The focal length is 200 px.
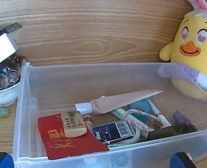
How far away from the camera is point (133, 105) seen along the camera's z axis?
12.13 inches

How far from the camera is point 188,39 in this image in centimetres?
33.7

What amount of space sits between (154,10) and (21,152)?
0.359 metres

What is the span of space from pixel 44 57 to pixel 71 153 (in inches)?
9.74

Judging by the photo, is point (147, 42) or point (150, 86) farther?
point (147, 42)

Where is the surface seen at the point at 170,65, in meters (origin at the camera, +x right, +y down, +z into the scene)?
(0.117, -0.034, 0.330)

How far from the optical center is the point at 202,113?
26.5cm

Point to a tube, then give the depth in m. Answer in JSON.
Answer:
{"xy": [120, 101], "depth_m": 0.307}

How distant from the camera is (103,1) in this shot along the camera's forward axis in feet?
1.118

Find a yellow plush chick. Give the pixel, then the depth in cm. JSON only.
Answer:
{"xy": [206, 59], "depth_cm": 30.7}

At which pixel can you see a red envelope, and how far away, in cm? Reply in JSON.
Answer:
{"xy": [69, 145], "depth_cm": 17.5}

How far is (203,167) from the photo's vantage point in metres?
0.238

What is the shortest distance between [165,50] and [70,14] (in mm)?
221

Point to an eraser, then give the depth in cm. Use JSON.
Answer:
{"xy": [74, 124], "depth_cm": 20.9}

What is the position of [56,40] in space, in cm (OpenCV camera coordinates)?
(-8.7, -8.1, 35.2)

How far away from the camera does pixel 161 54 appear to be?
426 mm

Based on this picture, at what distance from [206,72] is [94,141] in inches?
9.42

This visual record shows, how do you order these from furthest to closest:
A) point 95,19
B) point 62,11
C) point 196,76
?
point 95,19 > point 62,11 > point 196,76

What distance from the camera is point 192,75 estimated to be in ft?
1.001

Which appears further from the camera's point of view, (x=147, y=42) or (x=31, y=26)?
(x=147, y=42)

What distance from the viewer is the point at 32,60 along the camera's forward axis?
35.5cm
